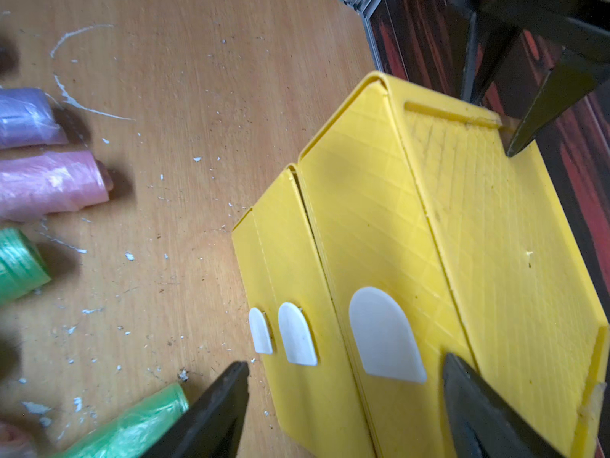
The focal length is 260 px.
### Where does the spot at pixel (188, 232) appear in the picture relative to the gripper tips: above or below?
Above

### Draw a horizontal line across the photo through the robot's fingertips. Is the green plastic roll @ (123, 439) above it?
No

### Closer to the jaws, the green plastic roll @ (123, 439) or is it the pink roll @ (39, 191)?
The green plastic roll

